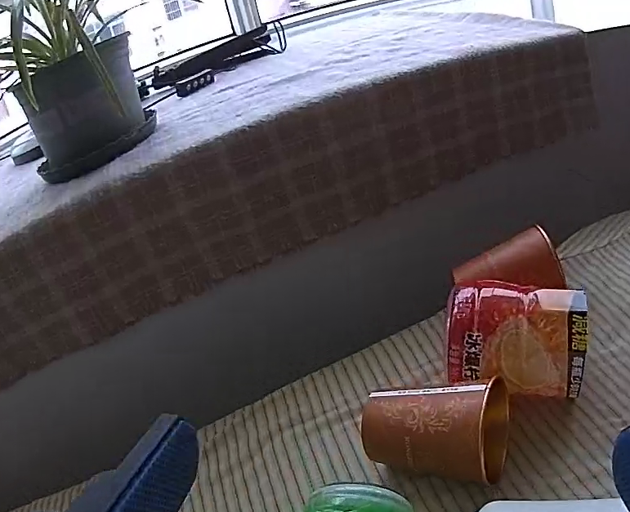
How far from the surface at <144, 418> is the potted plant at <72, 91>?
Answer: I get 33.5 centimetres.
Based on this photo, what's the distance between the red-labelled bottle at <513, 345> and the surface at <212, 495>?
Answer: approx 24.2 centimetres
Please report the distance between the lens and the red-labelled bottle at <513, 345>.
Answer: The depth is 29.7 centimetres.
